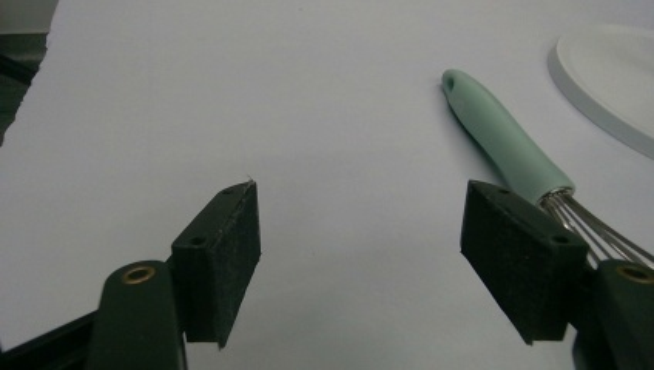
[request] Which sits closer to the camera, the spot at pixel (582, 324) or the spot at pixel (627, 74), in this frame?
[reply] The spot at pixel (582, 324).
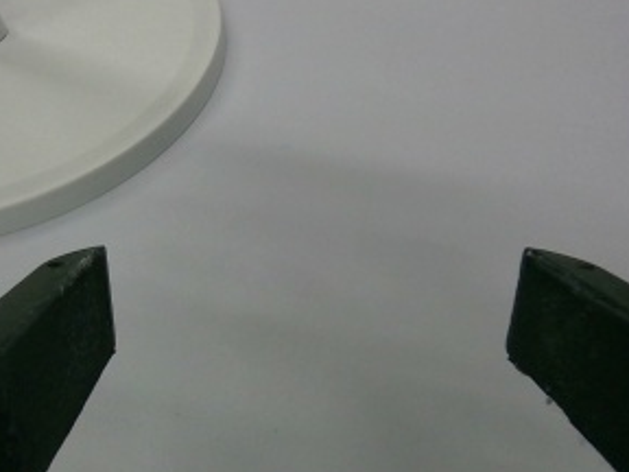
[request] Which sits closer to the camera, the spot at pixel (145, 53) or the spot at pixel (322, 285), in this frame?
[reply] The spot at pixel (322, 285).
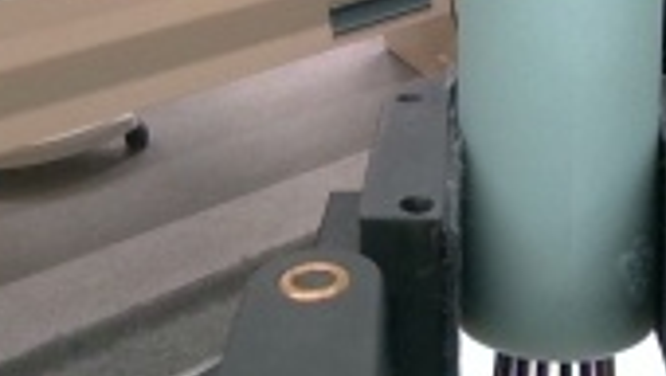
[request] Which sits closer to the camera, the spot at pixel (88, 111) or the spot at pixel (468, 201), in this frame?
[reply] The spot at pixel (468, 201).
